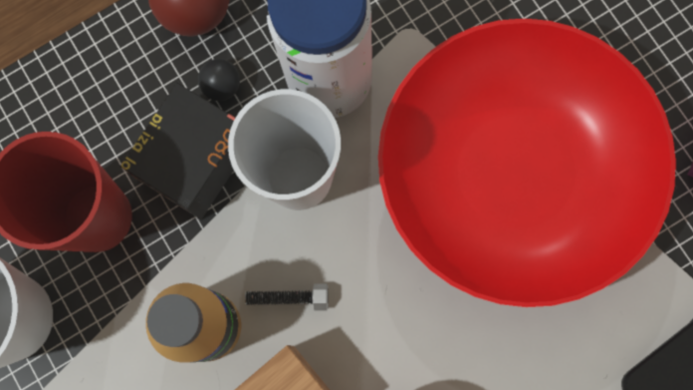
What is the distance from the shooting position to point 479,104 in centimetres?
65.3

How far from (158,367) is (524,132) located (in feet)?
0.981

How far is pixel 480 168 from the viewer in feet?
2.123

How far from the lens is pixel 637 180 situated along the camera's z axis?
62.4cm

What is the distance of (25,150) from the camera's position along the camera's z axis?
1.846ft

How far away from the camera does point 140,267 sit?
0.649 meters

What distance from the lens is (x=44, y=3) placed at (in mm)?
1457

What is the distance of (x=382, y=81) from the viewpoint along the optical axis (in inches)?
26.14

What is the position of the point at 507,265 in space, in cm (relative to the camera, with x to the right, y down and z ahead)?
(10.7, 4.7, 62.6)

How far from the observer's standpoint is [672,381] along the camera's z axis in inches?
24.22

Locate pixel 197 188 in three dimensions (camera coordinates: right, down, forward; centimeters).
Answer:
(-9.7, -0.5, 60.8)

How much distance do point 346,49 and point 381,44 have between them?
14.6 centimetres

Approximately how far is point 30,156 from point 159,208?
0.361ft

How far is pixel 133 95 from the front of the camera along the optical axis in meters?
0.670

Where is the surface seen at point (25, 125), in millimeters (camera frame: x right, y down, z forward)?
(-232, -50, 669)

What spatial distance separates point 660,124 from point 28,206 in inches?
16.23

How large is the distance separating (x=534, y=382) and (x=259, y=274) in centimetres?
19.9
